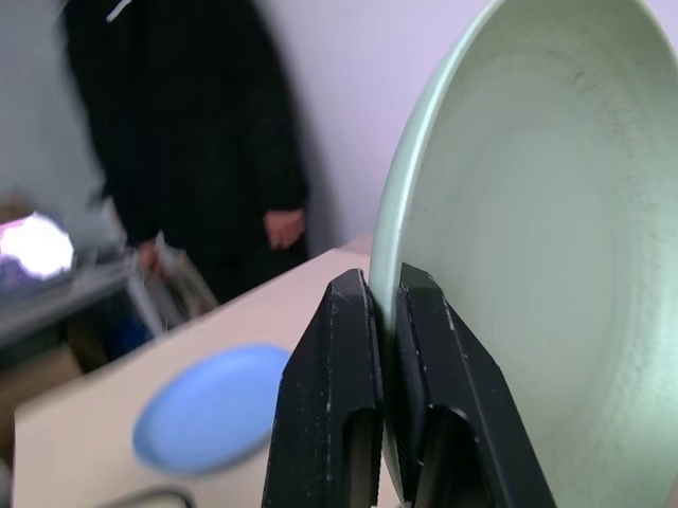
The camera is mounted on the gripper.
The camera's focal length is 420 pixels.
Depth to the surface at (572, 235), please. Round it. 15 centimetres
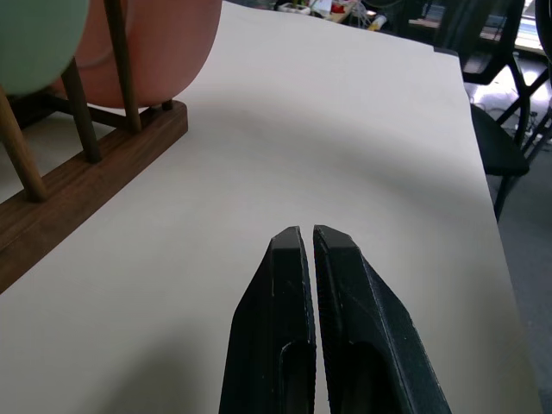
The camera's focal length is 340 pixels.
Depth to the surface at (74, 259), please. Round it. 17 centimetres
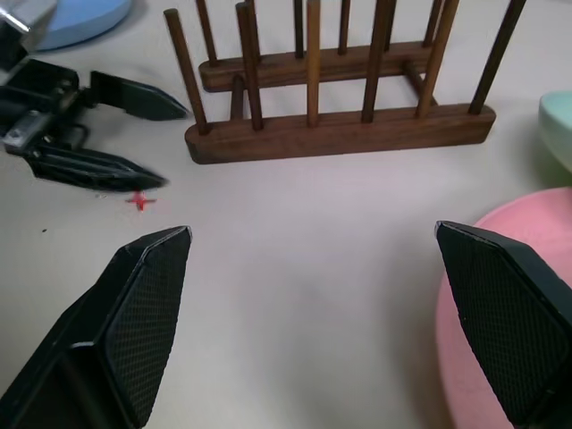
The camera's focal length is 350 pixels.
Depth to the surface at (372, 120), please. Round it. 24 centimetres
